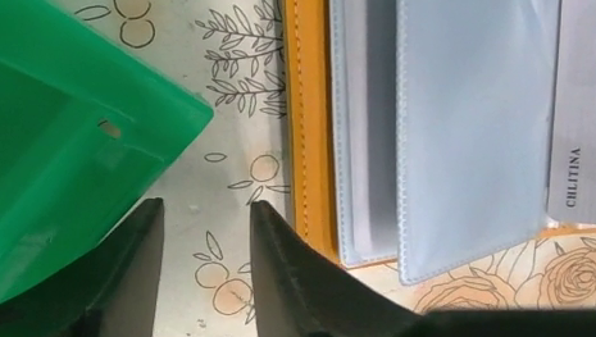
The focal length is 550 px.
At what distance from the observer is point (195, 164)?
153 millimetres

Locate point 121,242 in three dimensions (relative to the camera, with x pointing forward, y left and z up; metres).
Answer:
(0.106, 0.035, -0.015)

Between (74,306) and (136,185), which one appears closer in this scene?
(74,306)

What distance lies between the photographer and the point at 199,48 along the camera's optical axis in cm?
14.3

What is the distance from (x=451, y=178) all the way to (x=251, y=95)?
57 mm

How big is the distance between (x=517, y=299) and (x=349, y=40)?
107 millimetres

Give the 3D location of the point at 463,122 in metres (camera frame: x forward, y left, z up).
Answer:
(0.151, -0.042, 0.012)

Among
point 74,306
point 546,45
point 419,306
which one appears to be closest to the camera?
point 74,306

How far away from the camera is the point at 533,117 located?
0.165m

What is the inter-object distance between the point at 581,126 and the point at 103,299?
14.3 cm

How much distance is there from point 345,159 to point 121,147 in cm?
7.0

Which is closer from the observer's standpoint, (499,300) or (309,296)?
(309,296)

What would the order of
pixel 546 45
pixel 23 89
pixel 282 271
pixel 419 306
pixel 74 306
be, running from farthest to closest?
1. pixel 419 306
2. pixel 546 45
3. pixel 23 89
4. pixel 282 271
5. pixel 74 306

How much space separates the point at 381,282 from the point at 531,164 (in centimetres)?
5.6

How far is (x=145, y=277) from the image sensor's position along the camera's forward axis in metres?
0.107

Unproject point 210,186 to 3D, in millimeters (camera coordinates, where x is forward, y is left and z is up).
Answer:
(156, 25, -5)

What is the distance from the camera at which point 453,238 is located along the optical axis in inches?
6.24

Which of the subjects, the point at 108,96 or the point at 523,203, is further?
the point at 523,203

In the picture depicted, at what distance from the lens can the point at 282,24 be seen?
146 millimetres

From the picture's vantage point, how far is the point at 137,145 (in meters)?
0.104

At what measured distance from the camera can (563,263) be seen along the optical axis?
0.637 feet

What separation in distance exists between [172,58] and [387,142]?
0.063 metres

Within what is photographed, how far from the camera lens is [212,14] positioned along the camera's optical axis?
141 millimetres
